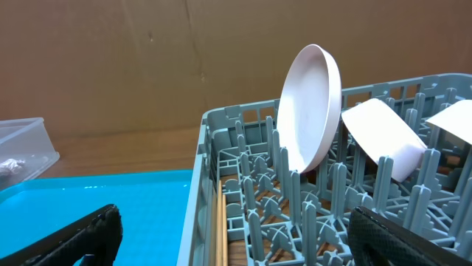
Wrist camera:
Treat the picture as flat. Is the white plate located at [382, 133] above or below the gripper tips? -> Above.
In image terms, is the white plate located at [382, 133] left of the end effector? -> No.
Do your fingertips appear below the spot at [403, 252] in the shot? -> No.
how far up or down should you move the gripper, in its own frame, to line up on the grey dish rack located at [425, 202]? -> 3.0 in down.
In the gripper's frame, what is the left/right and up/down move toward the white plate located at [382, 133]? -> 7.0 in right / 2.0 in down.
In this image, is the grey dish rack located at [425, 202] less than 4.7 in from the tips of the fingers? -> No.
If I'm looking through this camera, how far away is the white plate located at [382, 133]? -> 11.3 in.
